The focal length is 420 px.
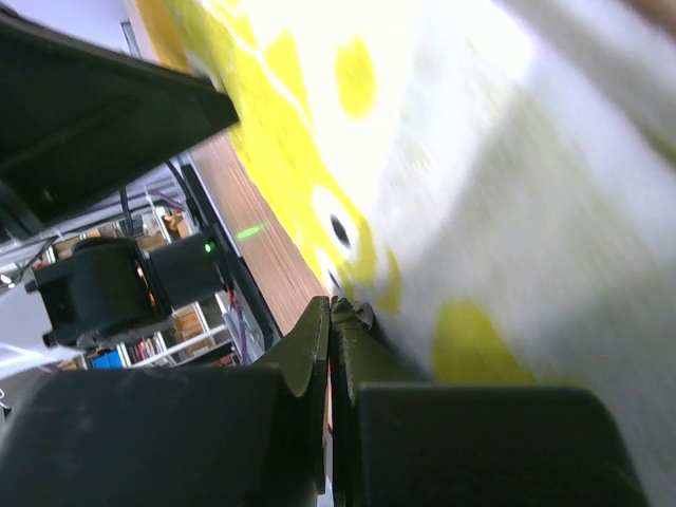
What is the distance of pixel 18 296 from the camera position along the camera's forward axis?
0.32m

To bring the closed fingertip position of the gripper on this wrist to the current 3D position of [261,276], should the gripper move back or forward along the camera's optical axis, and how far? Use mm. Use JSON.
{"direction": "forward", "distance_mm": 152}

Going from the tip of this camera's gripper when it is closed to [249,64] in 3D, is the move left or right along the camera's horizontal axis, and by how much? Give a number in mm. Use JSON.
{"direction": "left", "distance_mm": 25}

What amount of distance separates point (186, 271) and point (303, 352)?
309mm

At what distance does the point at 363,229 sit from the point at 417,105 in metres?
0.04

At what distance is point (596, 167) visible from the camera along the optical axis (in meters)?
0.05

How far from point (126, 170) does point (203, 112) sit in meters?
0.04

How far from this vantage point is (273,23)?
101 millimetres

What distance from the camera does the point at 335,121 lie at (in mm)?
95

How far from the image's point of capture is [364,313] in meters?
0.12

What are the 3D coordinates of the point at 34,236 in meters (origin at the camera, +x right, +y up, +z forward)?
(-0.103, 0.006, 0.138)

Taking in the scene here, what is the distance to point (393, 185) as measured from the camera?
8.4cm

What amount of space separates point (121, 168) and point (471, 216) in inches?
5.23

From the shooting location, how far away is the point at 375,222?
0.10 m

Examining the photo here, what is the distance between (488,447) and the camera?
0.101 ft

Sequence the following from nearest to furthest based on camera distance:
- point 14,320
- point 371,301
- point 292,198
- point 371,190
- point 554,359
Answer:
1. point 554,359
2. point 371,190
3. point 371,301
4. point 292,198
5. point 14,320

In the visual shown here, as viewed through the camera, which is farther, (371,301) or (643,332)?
(371,301)

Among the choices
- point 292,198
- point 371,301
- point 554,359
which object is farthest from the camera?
point 292,198

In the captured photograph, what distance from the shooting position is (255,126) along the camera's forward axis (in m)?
0.15

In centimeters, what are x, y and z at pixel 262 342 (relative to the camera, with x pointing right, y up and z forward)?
(-6.8, -7.9, 36.3)

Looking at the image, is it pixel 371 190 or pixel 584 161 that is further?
pixel 371 190

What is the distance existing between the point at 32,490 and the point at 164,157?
144 mm

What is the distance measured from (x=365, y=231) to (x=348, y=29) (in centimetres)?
4.6

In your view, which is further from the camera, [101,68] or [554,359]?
[101,68]

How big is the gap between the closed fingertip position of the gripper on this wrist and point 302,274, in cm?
4.9

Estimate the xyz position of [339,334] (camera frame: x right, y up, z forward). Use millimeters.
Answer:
(0, -20, 104)

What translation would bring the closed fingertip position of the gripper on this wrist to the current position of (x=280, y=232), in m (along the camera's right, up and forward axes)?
(-0.026, 0.028, 0.052)
